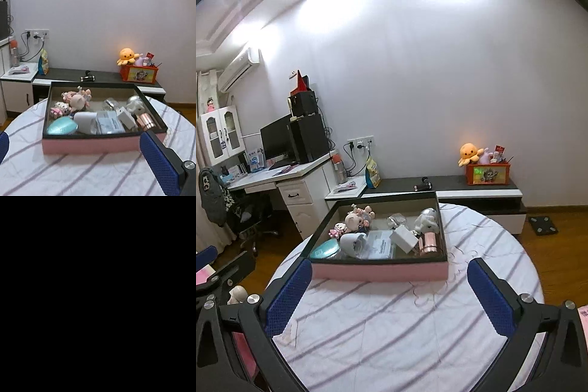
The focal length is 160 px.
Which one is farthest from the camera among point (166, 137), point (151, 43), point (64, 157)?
point (151, 43)

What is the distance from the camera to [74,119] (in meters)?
0.367

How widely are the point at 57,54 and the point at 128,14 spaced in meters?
0.804

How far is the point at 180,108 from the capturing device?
6.323 feet

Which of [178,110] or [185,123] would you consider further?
[178,110]

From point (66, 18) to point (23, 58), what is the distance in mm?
597

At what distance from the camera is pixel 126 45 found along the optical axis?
149.4cm

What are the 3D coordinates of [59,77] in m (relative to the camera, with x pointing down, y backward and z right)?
(-0.178, -1.362, -0.338)

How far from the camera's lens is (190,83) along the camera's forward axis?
69.48 inches

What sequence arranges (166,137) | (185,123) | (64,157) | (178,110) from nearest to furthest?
(64,157) → (166,137) → (185,123) → (178,110)

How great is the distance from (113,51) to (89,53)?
24.0cm

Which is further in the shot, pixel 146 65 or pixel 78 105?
pixel 146 65

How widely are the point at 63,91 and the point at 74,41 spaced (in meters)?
1.083

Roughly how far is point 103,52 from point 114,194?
1405 millimetres

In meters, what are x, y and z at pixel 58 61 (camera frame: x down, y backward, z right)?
(-0.362, -1.522, -0.396)

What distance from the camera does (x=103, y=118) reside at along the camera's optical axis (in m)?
0.389

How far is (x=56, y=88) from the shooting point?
484 mm

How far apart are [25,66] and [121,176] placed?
1.387 m

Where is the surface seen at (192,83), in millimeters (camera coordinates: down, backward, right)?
(-161, -1769, 1232)

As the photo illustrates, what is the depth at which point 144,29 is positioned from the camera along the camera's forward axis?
1.424 m

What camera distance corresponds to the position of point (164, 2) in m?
1.288

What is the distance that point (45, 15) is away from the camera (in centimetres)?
128.0

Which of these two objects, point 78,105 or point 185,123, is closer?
point 78,105
